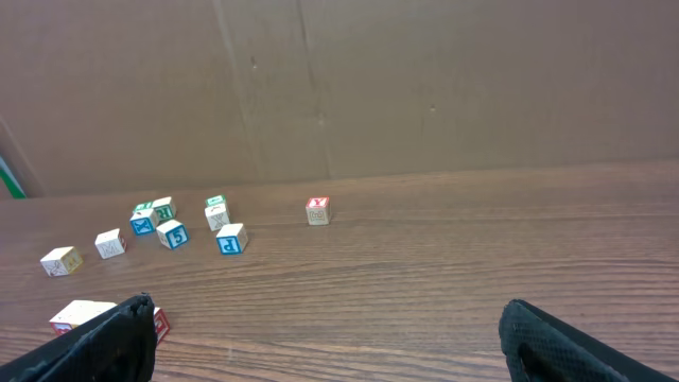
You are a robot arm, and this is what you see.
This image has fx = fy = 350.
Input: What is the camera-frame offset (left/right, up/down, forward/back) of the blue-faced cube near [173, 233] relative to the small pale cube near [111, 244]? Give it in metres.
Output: 0.095m right; 0.017m up; 0.004m back
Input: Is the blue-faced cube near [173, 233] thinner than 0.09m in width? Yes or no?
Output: yes
